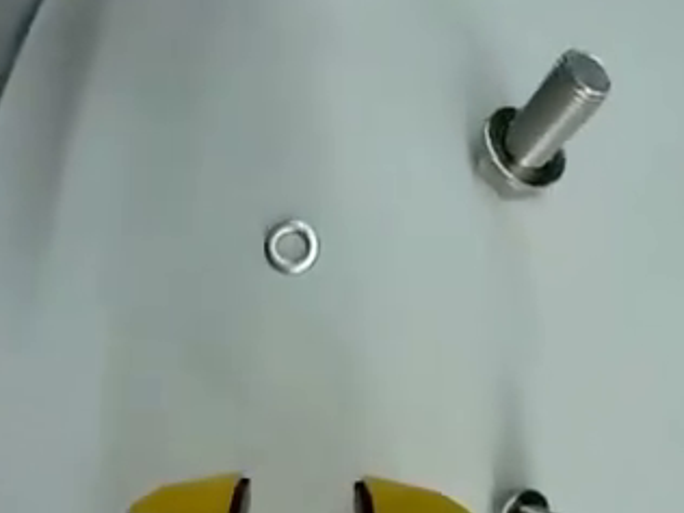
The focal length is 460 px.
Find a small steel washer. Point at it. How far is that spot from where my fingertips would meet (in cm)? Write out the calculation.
Where the fingertips would meet: at (296, 491), depth ≈ 12.5 cm
Small steel washer: at (295, 228), depth ≈ 16.2 cm
Forward = object depth - fingertip depth = 16.2 - 12.5 = 3.7 cm
Right of the fingertips ≈ 0.0 cm
Down from the fingertips ≈ -8.1 cm
Total distance = √(forward² + right² + down²) = √(3.7² + 0.0² + (-8.1)²) = 8.9 cm
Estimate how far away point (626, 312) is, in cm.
15.3
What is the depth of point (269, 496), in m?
0.14
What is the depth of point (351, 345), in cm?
15.2
